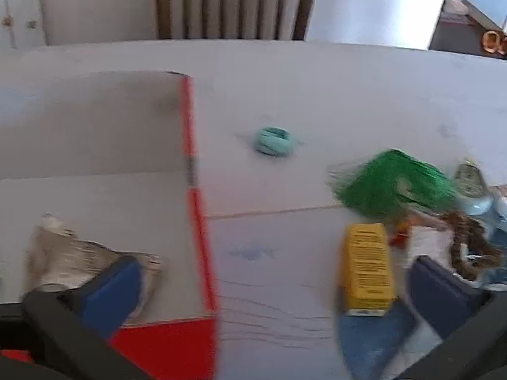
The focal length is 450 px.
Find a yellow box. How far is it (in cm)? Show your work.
Pixel: (365, 272)
Edges: (341, 274), (390, 266)
Size in the image = √((390 - 341)² + (274 - 266)²) = 50 px
Real size ≈ 3.9 cm
Distance from the camera = focal length × real size / size in the image = 450 × 3.9 / 50 = 35.1 cm
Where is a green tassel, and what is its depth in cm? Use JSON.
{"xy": [392, 183], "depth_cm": 40.3}
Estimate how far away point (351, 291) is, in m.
0.330
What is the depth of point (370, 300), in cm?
31.8
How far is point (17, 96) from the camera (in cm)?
33.2
